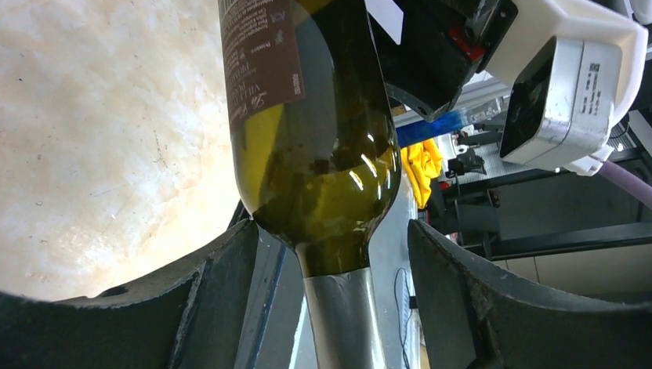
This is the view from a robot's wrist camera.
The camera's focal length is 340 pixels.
[request] Please report the distance between the lens and the surface at (126, 70). Answer in centimeters. Number only.
[reply] 27.2
[request] Tell me how far into the scene the surface at (608, 223) sits, measured from the camera. Answer in centimeters. Number only.
[reply] 364.6
[request] Less than 550 centimetres between the lens and the surface at (472, 224)?
[reply] Yep
